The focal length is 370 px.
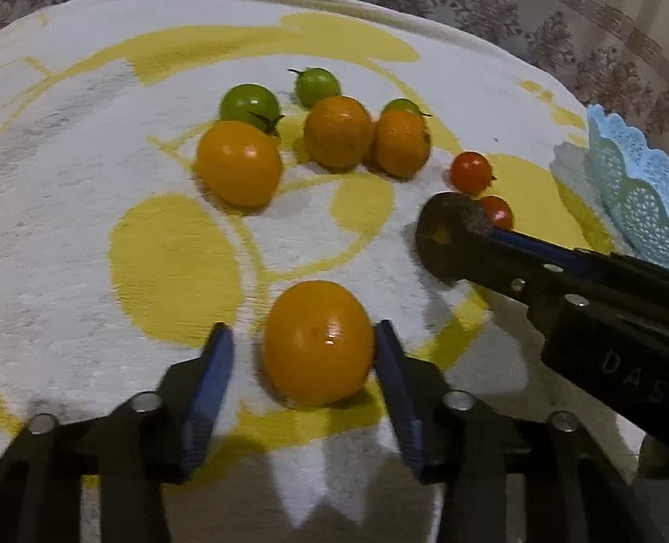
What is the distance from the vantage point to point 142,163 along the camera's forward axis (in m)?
0.162

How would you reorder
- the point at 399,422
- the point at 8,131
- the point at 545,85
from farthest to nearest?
the point at 545,85, the point at 8,131, the point at 399,422

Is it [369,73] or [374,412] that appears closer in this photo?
[374,412]

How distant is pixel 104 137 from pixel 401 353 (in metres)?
0.183

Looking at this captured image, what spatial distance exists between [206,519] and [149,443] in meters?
0.048

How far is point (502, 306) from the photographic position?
0.174 m

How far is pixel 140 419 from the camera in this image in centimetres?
7.0

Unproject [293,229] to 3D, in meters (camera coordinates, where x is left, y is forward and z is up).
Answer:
(0.019, 0.168, 0.019)

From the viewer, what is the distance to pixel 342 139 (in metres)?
0.182

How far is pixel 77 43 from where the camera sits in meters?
0.208

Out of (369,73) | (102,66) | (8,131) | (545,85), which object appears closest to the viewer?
(8,131)

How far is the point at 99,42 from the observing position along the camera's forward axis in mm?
213

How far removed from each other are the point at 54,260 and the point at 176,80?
0.153 metres

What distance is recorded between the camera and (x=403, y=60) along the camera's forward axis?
322 millimetres

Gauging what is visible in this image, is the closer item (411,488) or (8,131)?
(411,488)

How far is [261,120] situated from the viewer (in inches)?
7.07

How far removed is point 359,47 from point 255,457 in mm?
349

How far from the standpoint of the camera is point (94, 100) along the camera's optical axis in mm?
175

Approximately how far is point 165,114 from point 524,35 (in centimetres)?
63.6

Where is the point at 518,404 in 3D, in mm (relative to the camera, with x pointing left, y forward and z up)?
(-84, 145, -61)

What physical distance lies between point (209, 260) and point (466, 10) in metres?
0.597

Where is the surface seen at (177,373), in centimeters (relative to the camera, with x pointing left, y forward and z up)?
(4.2, 9.1, -2.8)

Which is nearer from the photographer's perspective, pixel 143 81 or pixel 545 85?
pixel 143 81
